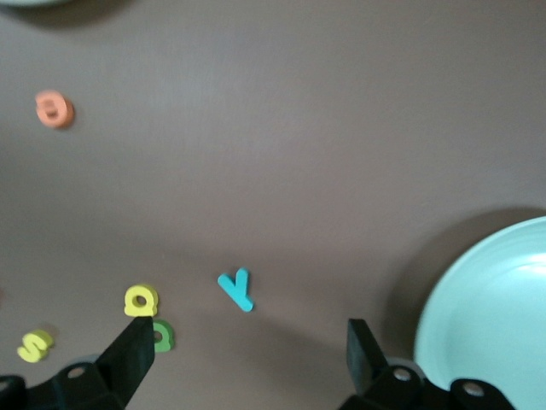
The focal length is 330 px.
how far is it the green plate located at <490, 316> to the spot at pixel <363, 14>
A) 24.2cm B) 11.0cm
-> A
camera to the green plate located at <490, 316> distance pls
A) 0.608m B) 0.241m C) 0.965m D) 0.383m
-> B
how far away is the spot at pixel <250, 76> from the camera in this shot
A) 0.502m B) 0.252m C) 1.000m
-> B
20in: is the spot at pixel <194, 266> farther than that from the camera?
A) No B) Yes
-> A
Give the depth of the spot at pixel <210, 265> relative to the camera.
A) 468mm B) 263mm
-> B
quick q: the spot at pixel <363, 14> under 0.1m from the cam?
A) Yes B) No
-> B
